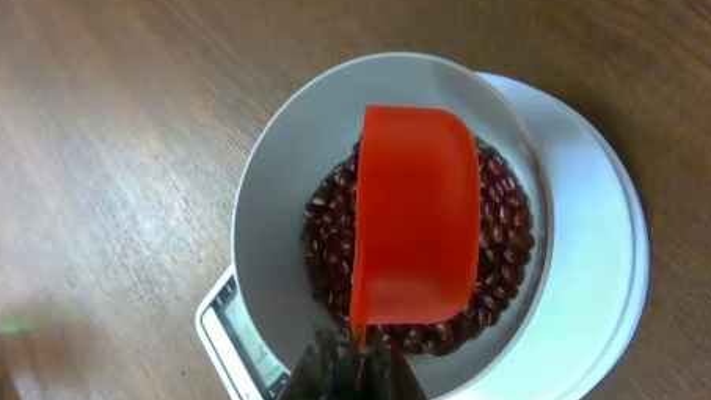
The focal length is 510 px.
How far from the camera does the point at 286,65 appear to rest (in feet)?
1.03

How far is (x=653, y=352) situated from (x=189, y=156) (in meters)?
0.28

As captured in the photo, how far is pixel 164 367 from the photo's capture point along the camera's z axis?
32.7 centimetres

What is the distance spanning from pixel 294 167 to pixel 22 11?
437 mm

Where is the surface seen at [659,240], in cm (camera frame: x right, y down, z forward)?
(12.3, 1.6, 20.5)

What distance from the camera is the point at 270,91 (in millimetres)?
315

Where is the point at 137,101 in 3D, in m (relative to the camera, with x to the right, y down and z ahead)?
(-0.163, -0.074, 0.378)

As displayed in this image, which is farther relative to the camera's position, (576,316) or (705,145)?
(705,145)

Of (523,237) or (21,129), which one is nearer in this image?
(523,237)

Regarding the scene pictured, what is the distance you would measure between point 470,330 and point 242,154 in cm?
18.9

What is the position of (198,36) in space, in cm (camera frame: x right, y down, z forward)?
(-11.1, -11.6, 35.6)

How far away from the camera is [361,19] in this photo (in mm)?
290

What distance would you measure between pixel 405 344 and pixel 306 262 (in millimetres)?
52

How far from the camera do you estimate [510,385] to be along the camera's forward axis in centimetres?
18.8

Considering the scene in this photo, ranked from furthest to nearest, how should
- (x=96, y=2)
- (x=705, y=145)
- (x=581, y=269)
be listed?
(x=96, y=2), (x=705, y=145), (x=581, y=269)

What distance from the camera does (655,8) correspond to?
0.22 meters

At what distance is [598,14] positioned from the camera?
8.93 inches

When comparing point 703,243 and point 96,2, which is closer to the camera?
point 703,243

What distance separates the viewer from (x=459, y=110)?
192mm

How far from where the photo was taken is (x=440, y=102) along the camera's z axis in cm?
19.2

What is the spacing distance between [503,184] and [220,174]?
0.644 feet

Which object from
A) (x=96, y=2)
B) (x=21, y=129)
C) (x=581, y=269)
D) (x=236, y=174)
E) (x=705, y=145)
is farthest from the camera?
(x=21, y=129)

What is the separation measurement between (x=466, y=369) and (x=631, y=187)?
9.6 centimetres
